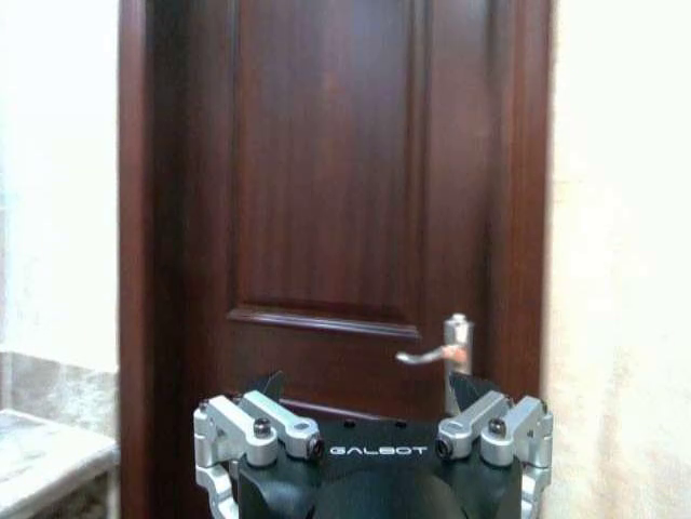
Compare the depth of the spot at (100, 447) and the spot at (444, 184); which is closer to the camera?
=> spot at (444, 184)
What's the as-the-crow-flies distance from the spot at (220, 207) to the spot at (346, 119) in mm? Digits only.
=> 328
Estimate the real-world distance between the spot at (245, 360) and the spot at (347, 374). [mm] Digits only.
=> 243
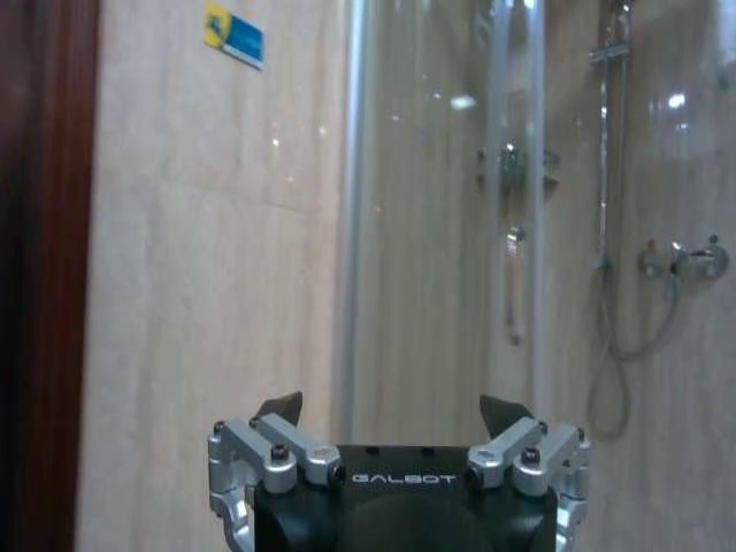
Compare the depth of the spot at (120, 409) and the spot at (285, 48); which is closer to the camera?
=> spot at (120, 409)
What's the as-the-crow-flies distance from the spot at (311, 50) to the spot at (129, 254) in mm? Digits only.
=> 506
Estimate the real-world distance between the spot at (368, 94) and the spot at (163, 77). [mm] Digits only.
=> 448
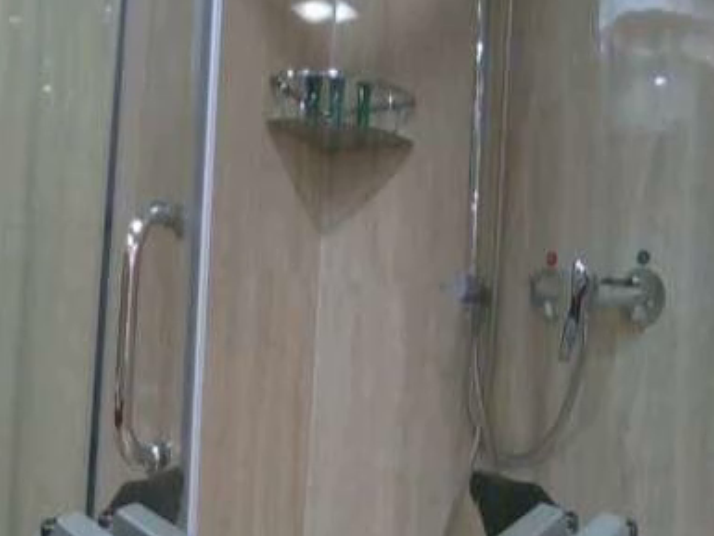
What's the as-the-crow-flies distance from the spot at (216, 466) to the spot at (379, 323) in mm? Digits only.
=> 395
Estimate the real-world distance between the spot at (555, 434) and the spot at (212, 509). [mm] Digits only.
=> 609
